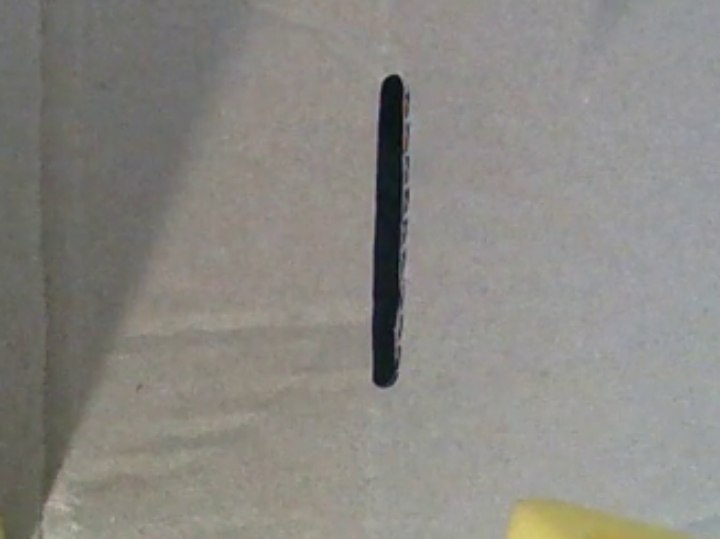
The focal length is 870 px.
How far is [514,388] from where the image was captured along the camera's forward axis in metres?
0.138

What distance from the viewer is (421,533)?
12.9cm

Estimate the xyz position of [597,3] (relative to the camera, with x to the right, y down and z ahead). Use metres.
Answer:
(0.039, -0.044, 0.146)

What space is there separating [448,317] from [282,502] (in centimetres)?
3.6

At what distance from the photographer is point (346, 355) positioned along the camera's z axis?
119 mm

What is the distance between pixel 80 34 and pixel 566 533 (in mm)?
73

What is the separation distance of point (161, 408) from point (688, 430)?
10.2cm

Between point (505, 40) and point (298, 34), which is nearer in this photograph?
point (298, 34)

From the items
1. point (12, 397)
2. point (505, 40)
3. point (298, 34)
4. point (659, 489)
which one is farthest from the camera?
point (659, 489)

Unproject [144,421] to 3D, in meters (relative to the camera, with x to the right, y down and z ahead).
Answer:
(-0.026, 0.018, 0.102)

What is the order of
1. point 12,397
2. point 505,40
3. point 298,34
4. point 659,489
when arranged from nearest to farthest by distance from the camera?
1. point 12,397
2. point 298,34
3. point 505,40
4. point 659,489

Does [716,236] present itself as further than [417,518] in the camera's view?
Yes

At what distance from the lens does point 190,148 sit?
104 millimetres

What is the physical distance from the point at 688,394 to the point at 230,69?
10.5 cm

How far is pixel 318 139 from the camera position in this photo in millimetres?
115

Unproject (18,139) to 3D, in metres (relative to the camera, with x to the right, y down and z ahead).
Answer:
(-0.038, -0.014, 0.092)

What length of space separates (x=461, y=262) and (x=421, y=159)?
17 millimetres

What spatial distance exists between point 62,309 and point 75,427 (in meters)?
0.014

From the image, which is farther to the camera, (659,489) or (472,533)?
(659,489)

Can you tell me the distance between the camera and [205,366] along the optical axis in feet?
0.350

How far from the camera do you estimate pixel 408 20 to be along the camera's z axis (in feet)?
0.405

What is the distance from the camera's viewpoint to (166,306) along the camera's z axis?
0.103m

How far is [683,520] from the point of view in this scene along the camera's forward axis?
165mm
